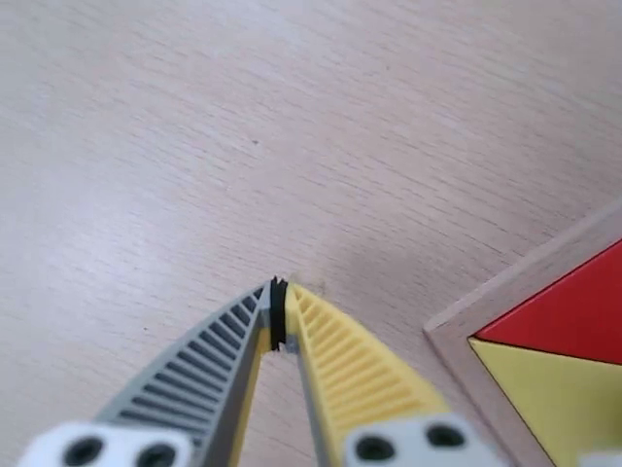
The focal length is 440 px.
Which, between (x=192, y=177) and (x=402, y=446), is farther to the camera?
(x=192, y=177)

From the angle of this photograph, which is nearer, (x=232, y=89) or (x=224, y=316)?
(x=224, y=316)

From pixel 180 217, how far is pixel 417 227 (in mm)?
84

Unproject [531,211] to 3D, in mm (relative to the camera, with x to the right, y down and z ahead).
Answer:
(80, -6, 154)

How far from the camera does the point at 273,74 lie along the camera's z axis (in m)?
0.152

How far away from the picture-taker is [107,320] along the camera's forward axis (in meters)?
0.161

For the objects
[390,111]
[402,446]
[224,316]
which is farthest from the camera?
[390,111]

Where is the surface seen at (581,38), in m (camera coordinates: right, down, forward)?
(0.096, -0.065, 0.151)

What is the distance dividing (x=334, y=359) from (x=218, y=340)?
2.6 cm

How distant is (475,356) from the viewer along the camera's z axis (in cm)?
15.6

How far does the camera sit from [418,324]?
159 mm

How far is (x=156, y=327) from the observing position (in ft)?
0.528

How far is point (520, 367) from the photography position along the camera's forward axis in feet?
0.504

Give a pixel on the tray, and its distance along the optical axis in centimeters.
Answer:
(515,280), 15.5 centimeters

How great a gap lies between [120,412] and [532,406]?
5.48 inches

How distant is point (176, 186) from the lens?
6.16 inches

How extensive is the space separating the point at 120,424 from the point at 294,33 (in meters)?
0.128

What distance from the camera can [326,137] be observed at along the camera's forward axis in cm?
15.4
